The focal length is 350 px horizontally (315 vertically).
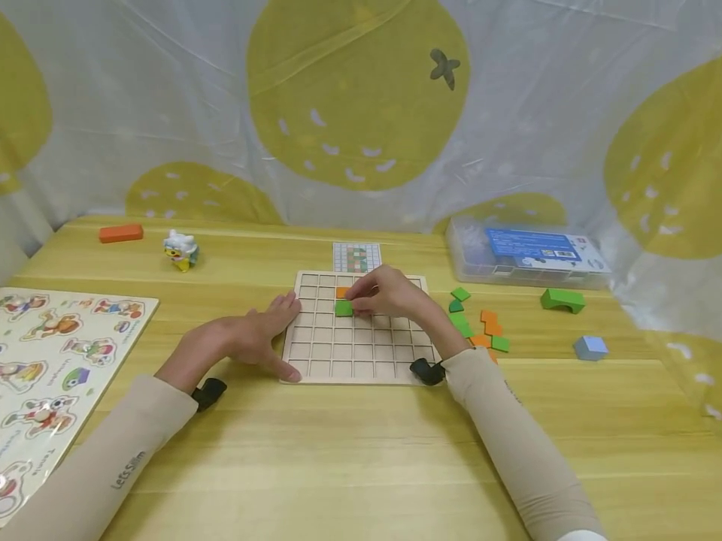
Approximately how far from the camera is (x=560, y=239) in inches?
27.09

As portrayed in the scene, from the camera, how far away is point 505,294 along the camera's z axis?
619 millimetres

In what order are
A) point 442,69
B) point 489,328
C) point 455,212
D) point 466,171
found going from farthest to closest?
point 455,212, point 466,171, point 489,328, point 442,69

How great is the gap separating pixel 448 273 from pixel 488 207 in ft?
0.558

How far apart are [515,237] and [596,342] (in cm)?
25.2

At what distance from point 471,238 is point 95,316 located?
623mm

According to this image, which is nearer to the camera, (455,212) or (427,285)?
(427,285)

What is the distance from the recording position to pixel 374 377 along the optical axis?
482 mm

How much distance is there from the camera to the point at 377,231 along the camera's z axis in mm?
736

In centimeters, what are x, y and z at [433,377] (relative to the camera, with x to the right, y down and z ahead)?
(9.5, 15.6, 46.4)

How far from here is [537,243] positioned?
67.0 cm

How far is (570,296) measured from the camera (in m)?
0.581

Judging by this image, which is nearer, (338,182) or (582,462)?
(582,462)

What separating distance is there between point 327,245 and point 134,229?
1.112ft

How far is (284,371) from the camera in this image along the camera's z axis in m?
0.466

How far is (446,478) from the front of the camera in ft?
1.307

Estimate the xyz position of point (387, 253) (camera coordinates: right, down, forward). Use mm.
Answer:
(50, -36, 676)

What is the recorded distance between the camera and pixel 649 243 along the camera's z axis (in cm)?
59.7

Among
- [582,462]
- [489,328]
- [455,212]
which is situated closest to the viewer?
[582,462]

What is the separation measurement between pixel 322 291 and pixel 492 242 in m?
0.330

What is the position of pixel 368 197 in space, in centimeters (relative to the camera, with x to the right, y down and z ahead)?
(1.4, -15.1, 65.9)

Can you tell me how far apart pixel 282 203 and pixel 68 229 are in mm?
374

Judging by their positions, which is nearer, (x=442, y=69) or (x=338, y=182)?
(x=442, y=69)
